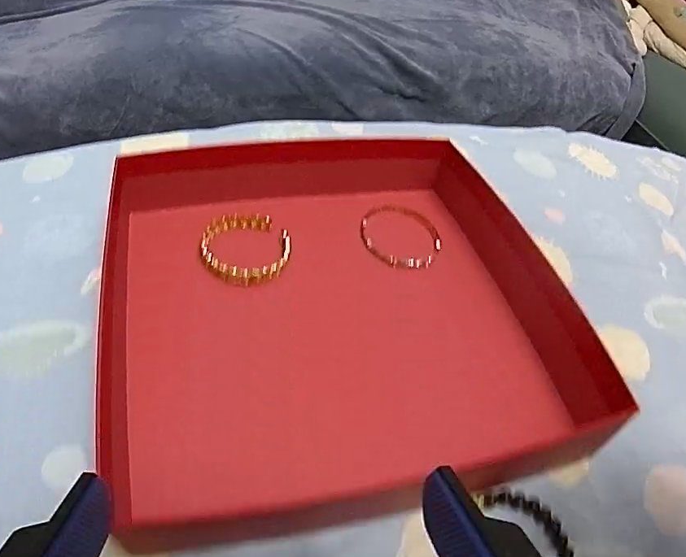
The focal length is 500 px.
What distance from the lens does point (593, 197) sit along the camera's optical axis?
1.448ft

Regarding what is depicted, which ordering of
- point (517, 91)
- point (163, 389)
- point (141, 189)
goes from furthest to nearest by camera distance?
point (517, 91)
point (141, 189)
point (163, 389)

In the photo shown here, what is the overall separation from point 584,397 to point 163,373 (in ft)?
0.740

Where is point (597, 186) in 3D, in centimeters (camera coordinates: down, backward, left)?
(-9.9, -46.1, -26.2)

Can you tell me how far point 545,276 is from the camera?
0.277 meters

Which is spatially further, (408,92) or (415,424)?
(408,92)

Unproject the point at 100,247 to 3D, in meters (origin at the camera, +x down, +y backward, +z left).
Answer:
(-0.024, -0.304, 0.159)

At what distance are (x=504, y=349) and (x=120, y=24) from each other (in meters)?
0.860

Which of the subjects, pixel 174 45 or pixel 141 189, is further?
pixel 174 45

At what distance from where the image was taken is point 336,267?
1.035ft

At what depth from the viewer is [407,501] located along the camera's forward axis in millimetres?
192

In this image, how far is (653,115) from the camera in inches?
41.30

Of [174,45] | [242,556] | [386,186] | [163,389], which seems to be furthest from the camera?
[174,45]

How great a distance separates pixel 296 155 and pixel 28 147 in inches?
24.17

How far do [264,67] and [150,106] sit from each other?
20.1cm

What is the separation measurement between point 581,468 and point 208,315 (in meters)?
0.225

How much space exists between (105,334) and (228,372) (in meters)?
0.069

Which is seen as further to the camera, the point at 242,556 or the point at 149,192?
the point at 149,192

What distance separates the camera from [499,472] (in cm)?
19.8

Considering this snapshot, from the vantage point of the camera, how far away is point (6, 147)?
0.679 metres

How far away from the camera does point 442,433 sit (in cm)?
24.1

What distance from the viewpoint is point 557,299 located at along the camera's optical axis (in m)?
0.267

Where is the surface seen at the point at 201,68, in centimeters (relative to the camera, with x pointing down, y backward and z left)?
(-35.4, -75.7, 22.0)
